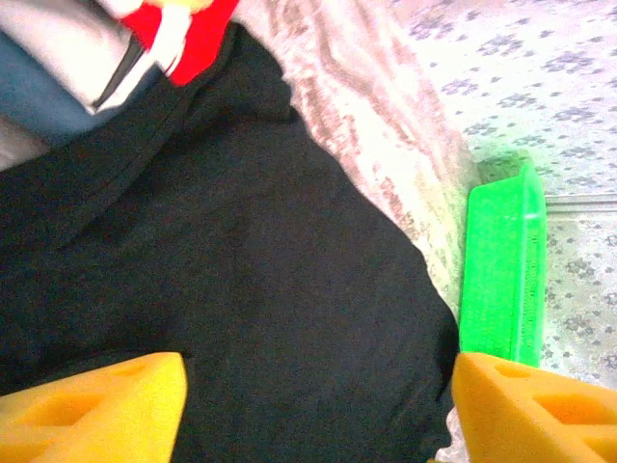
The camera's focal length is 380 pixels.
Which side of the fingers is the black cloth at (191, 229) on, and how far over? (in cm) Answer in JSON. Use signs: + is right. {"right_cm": -7.3}
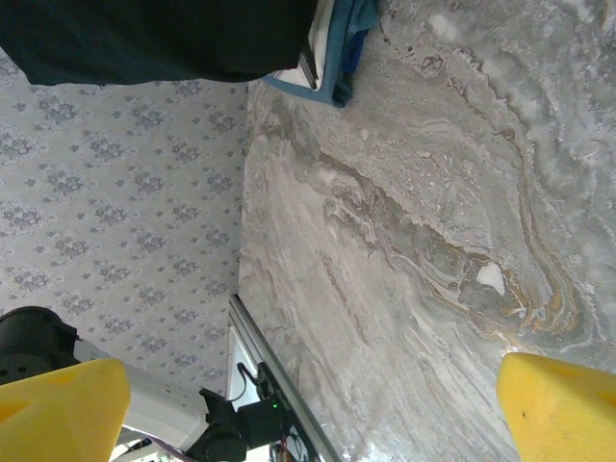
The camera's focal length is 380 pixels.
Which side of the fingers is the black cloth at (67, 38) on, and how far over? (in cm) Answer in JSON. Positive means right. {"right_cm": -18.8}
